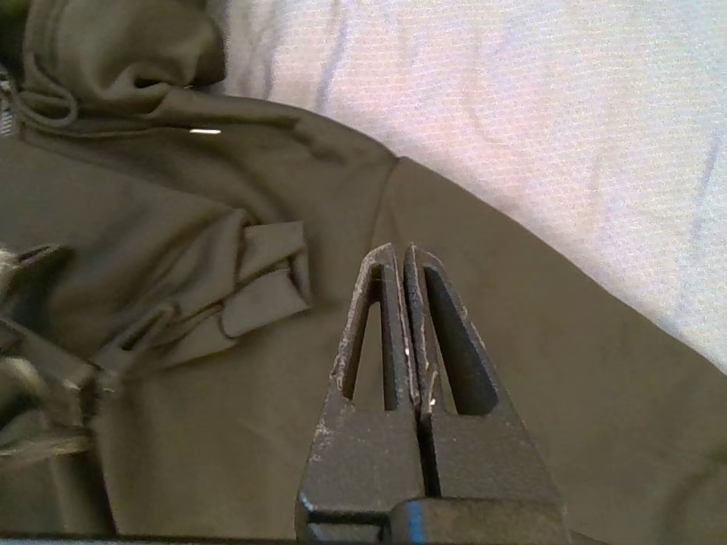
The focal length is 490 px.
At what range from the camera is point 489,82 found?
0.405m

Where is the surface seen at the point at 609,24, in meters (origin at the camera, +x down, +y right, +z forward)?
(-0.215, 0.214, 0.423)

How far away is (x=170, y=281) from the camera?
0.324 metres

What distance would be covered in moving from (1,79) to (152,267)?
181 mm

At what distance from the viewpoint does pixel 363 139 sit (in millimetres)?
364

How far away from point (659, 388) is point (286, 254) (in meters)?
0.290

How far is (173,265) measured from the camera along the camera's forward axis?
1.074 ft

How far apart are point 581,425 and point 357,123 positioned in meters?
0.281

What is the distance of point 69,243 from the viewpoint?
32.2 centimetres

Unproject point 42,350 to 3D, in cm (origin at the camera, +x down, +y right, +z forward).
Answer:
(4.5, -18.5, 27.6)

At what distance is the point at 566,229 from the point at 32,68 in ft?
1.356

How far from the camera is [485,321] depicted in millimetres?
352

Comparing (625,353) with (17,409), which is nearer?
(17,409)

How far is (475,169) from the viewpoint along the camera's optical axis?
394 mm

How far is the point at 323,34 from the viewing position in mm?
393

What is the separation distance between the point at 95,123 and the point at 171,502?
0.267m

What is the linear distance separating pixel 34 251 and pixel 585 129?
0.424m

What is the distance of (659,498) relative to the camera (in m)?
0.346

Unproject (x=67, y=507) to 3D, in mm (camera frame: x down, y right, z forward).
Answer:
(153, -192, 310)
